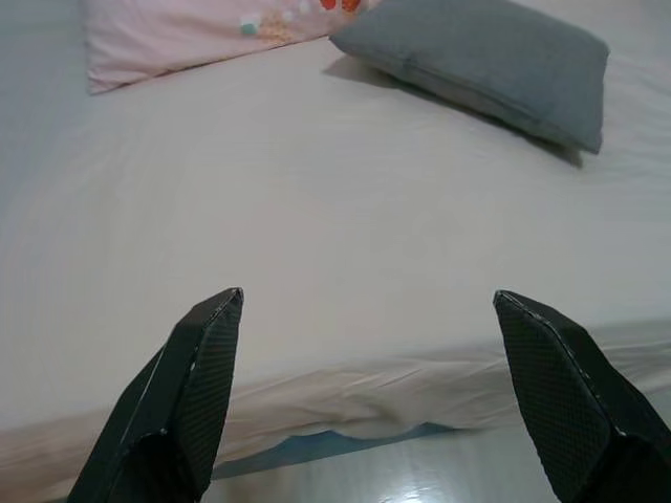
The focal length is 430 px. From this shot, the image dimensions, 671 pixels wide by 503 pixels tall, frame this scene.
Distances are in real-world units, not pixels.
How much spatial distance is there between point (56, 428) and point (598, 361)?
1.465ft

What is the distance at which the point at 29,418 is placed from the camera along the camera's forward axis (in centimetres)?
38.2

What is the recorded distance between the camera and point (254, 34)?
0.757m

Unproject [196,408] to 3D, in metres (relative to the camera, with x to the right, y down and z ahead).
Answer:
(-0.025, 0.029, 0.076)

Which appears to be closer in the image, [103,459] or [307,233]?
[103,459]

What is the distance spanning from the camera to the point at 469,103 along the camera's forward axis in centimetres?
60.9

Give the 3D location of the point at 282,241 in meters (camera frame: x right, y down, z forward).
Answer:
(-0.059, -0.005, 0.487)

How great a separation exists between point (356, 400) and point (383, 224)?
0.199 metres

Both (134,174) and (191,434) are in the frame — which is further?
(134,174)

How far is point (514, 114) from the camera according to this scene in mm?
580

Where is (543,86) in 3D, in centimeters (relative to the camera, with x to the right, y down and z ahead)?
(28.5, -21.7, 57.5)

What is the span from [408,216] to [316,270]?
5.22 inches

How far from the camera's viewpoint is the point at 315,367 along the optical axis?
0.395 m

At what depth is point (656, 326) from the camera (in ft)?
1.456

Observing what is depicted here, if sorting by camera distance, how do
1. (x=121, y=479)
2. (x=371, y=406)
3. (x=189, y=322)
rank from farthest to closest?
(x=371, y=406) → (x=189, y=322) → (x=121, y=479)

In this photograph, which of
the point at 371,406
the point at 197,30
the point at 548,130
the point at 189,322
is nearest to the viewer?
the point at 189,322

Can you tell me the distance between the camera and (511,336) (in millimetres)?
104

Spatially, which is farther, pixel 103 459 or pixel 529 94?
pixel 529 94

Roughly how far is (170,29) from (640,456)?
833 mm

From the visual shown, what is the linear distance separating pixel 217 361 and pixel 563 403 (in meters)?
0.068

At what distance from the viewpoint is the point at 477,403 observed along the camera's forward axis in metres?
0.473

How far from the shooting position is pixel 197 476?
7.5 cm
